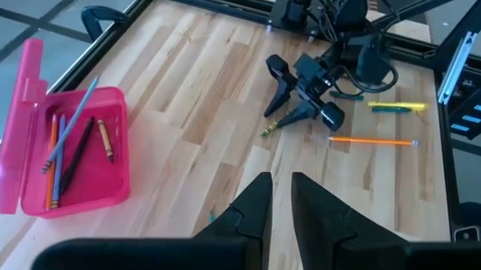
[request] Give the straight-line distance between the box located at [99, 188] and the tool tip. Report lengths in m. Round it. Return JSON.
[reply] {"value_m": 0.42}
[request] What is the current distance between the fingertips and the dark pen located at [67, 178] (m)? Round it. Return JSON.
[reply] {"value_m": 0.45}
